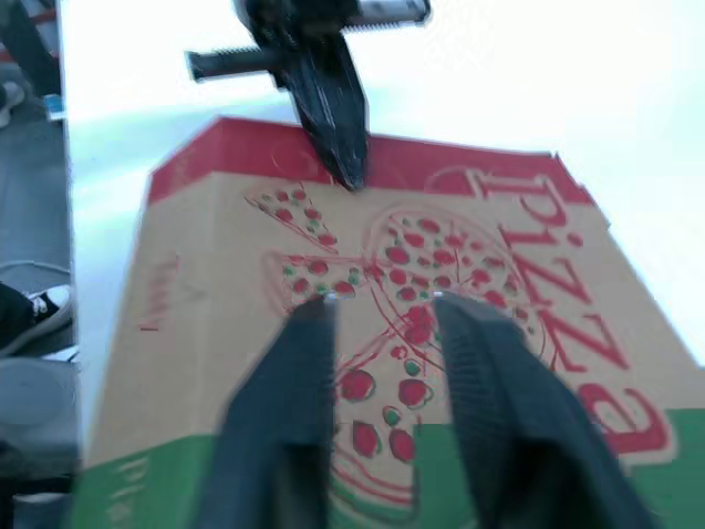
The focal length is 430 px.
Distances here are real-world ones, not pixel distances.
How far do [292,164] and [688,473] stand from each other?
0.670ft

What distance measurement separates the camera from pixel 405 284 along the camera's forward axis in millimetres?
181

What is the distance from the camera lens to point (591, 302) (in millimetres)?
199

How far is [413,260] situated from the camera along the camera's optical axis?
191mm

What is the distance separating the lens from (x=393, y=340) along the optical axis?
162 millimetres

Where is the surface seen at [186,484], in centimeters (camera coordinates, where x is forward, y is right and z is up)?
(11.8, -4.6, -6.0)

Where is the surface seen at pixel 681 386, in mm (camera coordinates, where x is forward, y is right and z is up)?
(178, 137, -51)

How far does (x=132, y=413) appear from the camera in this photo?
5.53 inches

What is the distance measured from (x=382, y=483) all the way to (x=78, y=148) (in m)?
0.281

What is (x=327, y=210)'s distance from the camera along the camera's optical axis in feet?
0.651

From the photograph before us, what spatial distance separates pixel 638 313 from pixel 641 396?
0.046 m

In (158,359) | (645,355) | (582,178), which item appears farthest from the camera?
(582,178)

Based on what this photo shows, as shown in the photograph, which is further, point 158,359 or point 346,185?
point 346,185

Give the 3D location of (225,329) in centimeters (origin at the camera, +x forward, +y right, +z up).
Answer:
(14.9, -4.4, -2.2)

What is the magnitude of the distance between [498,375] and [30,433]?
1.293 feet

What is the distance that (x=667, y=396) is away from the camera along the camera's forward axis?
17.3cm

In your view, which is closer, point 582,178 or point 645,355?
point 645,355

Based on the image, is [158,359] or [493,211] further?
[493,211]

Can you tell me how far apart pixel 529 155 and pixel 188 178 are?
0.201 m

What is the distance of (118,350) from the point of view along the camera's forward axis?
0.159m

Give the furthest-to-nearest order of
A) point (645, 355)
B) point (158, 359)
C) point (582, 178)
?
1. point (582, 178)
2. point (645, 355)
3. point (158, 359)

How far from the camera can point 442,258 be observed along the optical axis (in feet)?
0.642

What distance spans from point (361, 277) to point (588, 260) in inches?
4.77
